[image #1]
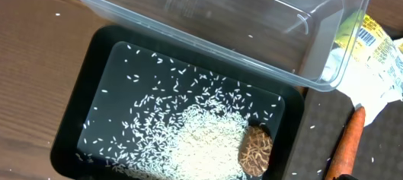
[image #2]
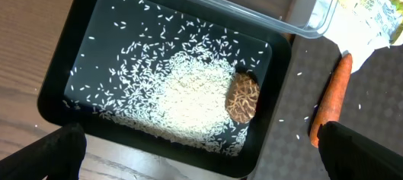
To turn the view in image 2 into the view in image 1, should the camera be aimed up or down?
up
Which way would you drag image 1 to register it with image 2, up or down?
up
